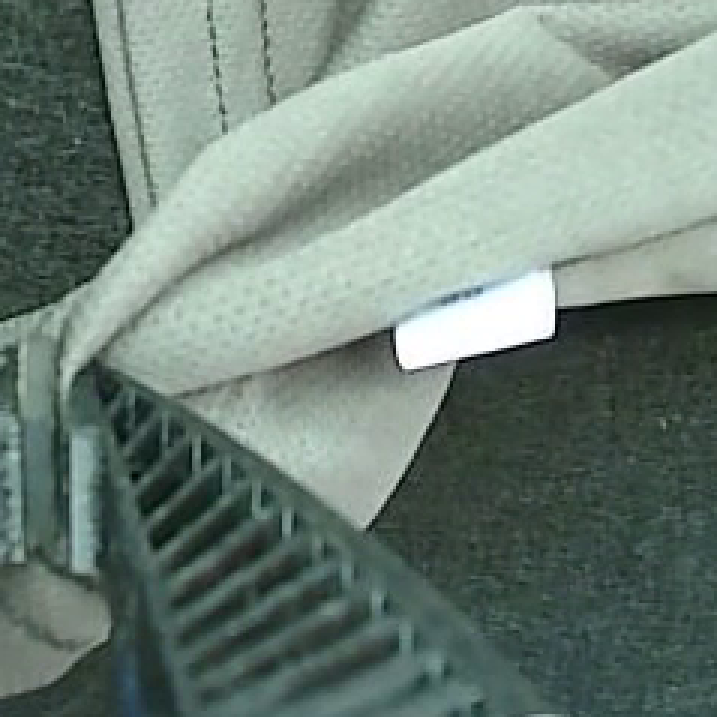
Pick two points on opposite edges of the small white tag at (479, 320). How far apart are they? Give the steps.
True size ≈ 1.8 cm
Edge pixels: (395, 342), (555, 302)
Size in pixels = sqrt((555 - 395)^2 + (342 - 302)^2) = 165 px
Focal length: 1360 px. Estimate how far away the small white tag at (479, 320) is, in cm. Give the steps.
Distance = focal length * true size / size in pixels = 1360 * 1.8 / 165 = 14.8 cm
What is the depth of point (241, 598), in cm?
9.8
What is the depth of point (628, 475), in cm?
18.6
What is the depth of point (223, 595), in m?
0.10
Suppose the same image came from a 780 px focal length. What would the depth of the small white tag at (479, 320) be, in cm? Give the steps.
Distance = focal length * true size / size in pixels = 780 * 1.8 / 165 = 8.5 cm
